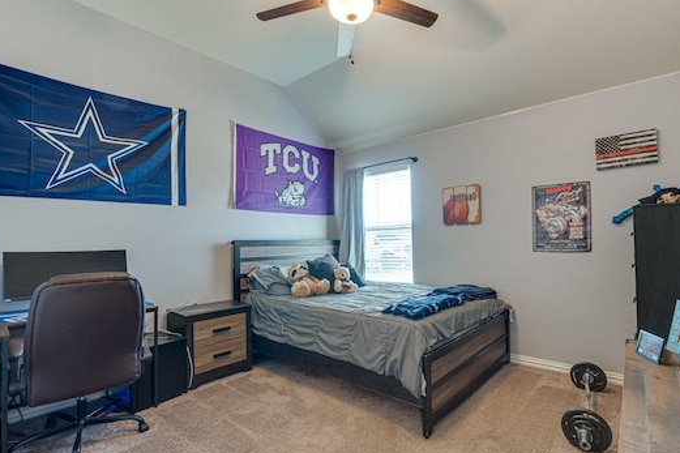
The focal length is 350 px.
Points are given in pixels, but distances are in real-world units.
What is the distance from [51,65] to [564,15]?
377 cm

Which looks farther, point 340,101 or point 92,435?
point 340,101

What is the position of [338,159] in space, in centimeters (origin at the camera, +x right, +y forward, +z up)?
(-1, 498, 93)

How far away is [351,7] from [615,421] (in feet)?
9.77

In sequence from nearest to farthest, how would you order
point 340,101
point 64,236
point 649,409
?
point 649,409, point 64,236, point 340,101

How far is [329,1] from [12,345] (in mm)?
2648

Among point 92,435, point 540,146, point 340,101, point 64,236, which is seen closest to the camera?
point 92,435

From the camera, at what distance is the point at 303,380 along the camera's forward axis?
2994 millimetres

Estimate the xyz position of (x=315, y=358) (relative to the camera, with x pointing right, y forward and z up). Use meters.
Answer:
(-0.20, 2.79, -1.07)

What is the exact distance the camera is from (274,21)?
9.77 feet

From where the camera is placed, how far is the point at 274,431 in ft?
7.17

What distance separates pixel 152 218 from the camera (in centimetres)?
311

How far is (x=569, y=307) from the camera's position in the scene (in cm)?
306

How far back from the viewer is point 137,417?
222 centimetres

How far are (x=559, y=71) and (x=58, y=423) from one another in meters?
4.63

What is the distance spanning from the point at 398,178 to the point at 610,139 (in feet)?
6.86

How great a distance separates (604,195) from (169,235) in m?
3.82

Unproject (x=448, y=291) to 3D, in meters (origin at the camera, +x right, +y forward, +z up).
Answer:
(0.99, 3.15, -0.60)

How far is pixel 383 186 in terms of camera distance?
449 centimetres

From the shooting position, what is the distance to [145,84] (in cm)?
313

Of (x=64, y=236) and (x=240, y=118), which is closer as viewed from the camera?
(x=64, y=236)

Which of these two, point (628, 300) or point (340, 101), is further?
point (340, 101)

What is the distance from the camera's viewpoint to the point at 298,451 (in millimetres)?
1973
